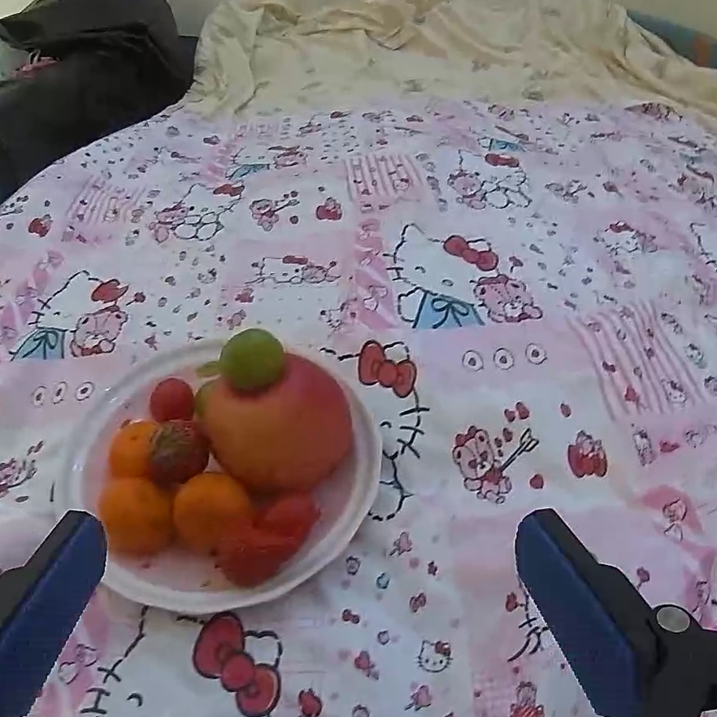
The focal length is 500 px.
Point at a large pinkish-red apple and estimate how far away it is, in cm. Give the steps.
Position in the image: (278, 439)
Edges: (213, 452), (348, 405)
Size in the image = sqrt((348 - 213)^2 + (452 - 405)^2) = 143 px
True size ≈ 7.8 cm
Depth = focal length * true size / size in the image = 500 * 7.8 / 143 = 27.3 cm
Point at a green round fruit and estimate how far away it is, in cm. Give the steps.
Position in the image: (250, 362)
Edges: (222, 375), (281, 345)
Size in the image = sqrt((281 - 222)^2 + (375 - 345)^2) = 66 px
True size ≈ 3.4 cm
Depth = focal length * true size / size in the image = 500 * 3.4 / 66 = 25.8 cm
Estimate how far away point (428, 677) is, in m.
0.194
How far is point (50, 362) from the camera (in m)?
0.365
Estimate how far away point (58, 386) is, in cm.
35.1
